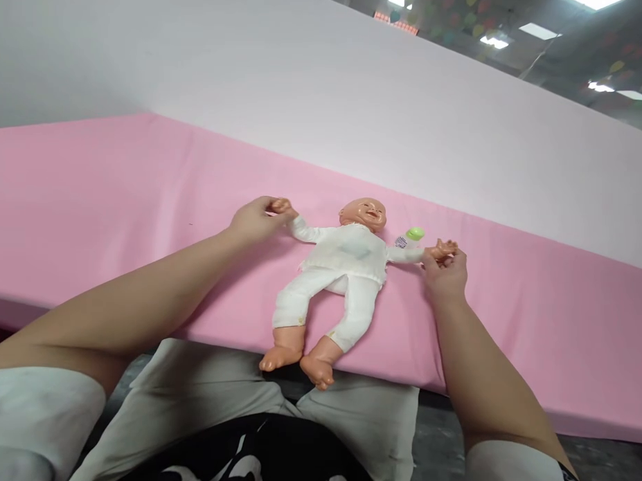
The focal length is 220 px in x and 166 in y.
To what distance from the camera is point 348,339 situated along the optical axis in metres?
0.303

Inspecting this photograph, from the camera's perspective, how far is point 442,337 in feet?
1.150

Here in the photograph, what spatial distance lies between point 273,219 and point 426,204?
658 mm

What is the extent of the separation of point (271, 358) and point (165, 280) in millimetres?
191

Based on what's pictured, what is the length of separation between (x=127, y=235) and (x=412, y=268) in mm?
577

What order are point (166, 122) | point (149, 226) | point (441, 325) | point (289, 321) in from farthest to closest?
point (166, 122) > point (149, 226) > point (441, 325) > point (289, 321)

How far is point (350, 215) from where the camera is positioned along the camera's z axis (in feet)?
1.615

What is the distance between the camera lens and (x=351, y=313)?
0.332 meters

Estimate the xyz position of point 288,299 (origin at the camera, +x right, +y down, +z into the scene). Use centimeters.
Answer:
(-4.7, 11.8, 33.4)

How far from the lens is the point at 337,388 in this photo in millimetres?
442

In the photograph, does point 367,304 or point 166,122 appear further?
point 166,122

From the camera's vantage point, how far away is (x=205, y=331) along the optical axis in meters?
0.334

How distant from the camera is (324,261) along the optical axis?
0.409m

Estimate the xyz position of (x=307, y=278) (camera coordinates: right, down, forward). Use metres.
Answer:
(-0.020, 0.083, 0.365)

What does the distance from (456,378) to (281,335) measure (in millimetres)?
285

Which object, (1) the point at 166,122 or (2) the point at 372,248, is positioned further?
(1) the point at 166,122

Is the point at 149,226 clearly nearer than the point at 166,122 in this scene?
Yes

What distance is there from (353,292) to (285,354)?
0.145m

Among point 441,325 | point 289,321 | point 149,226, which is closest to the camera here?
point 289,321

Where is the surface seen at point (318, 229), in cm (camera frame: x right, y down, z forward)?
(-0.2, -3.3, 51.7)

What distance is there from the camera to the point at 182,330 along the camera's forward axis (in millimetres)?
330

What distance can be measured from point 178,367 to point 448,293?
1.647 ft

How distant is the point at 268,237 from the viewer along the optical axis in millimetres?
396
